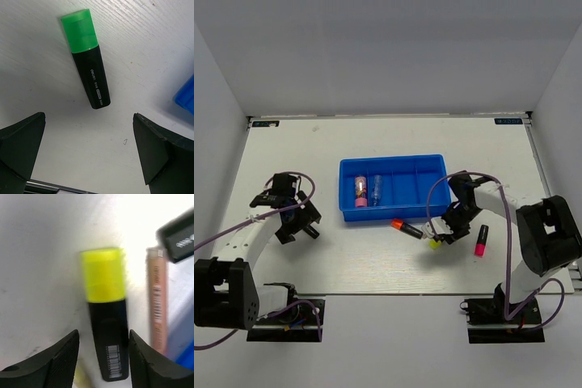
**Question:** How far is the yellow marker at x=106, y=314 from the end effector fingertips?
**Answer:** about 2.6 cm

